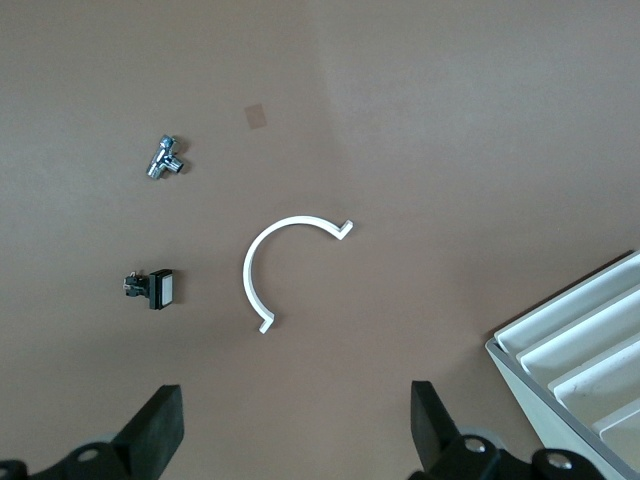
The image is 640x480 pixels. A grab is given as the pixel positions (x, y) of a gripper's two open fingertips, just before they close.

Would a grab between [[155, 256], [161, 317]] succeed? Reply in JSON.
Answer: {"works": true}

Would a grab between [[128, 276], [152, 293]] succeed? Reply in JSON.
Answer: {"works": false, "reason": "finger_hits_object"}

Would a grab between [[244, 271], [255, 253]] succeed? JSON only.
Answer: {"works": false, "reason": "too_narrow"}

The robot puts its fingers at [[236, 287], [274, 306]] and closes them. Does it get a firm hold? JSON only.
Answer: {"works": false, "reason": "slips"}

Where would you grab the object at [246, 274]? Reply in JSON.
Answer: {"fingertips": [[251, 232], [267, 245]]}

